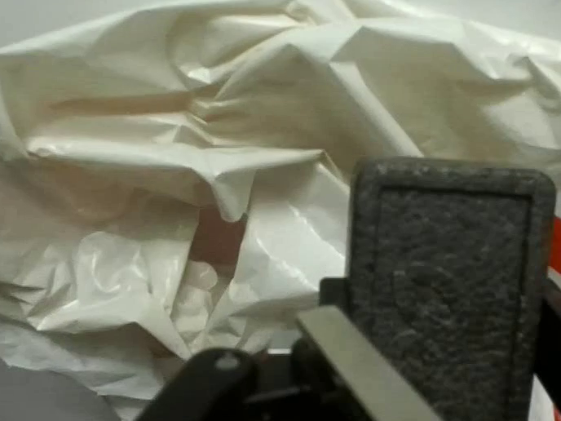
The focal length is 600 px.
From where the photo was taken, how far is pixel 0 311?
1.020 feet

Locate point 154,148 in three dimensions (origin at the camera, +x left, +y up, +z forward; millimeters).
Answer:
(57, 28, 280)

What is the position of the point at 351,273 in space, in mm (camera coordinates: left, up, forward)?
(-18, -16, 149)

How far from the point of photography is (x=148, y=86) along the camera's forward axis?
28.0 centimetres

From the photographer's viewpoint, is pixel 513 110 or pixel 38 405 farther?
pixel 38 405

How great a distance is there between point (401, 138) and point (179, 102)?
0.107m

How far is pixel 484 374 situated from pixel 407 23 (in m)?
0.143

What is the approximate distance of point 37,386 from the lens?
1.702 ft

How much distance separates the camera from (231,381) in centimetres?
10.6

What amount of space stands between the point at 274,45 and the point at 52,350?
208mm

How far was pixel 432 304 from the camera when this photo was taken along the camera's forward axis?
0.147 metres

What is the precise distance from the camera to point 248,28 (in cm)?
25.9

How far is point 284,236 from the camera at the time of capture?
11.92 inches

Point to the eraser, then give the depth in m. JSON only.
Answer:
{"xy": [448, 260], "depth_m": 0.146}

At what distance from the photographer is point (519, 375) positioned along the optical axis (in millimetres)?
145

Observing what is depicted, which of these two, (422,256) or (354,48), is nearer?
(422,256)

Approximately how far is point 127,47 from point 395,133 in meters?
0.119

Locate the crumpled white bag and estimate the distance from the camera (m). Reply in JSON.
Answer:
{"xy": [423, 89], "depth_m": 0.247}

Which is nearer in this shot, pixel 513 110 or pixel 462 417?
pixel 462 417
